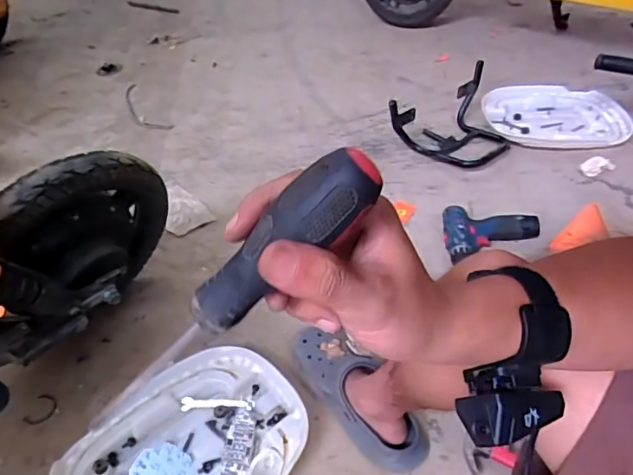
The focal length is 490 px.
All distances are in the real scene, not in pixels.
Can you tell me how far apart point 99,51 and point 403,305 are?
1.791 m

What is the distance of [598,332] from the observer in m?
0.300

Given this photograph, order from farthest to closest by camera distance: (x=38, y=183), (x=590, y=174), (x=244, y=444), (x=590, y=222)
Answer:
(x=590, y=174), (x=590, y=222), (x=244, y=444), (x=38, y=183)

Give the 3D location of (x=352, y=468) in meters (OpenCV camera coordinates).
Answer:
(0.052, 0.331, 0.706)

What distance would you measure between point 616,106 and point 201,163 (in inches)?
45.91

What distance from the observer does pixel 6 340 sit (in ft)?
2.116

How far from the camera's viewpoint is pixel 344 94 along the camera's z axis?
155.3 cm

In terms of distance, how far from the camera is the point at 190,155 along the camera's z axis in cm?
126.9

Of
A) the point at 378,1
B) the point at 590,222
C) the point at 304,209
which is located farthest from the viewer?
the point at 378,1

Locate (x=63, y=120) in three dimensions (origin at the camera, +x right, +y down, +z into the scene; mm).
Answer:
(-744, -345, 1430)

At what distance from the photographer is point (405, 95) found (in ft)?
4.998

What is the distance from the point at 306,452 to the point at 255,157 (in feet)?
2.611

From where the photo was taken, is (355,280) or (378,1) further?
(378,1)

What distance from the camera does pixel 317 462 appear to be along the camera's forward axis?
70.5 centimetres

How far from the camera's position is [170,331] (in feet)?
2.942

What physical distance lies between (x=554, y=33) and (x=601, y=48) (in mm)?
192

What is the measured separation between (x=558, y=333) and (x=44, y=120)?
1.530 m

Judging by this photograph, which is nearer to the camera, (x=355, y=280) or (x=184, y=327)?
(x=355, y=280)

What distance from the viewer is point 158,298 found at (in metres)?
0.952

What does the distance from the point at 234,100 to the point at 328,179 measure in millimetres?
1380

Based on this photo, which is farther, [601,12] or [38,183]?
[601,12]

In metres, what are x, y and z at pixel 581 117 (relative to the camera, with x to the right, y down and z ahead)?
(0.733, -0.332, 1.373)

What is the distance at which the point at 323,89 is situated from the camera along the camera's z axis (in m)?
1.545
